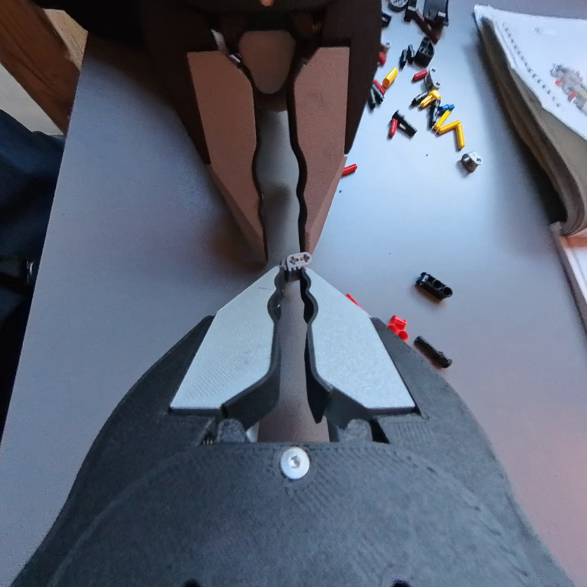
From where the picture was taken, pixel (358, 406) is about 64 millimeters away.
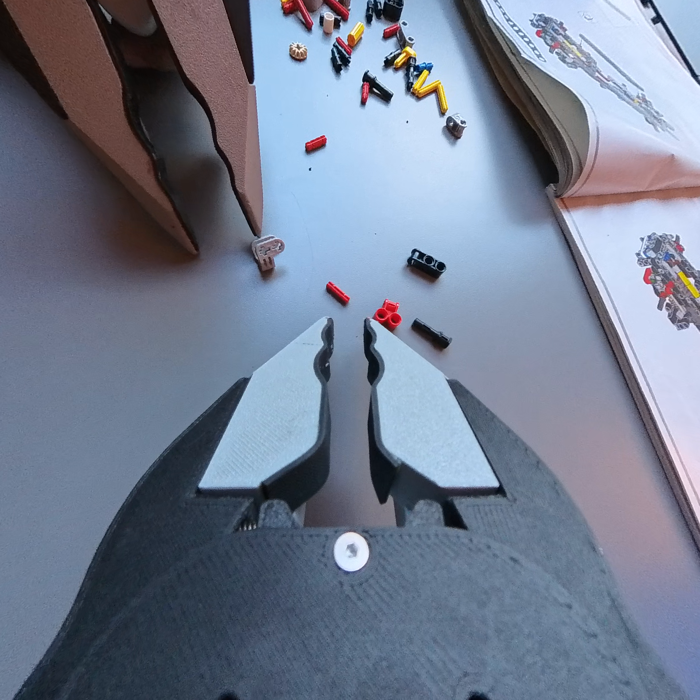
From where the picture was taken, pixel (378, 647) is about 40 millimeters away.
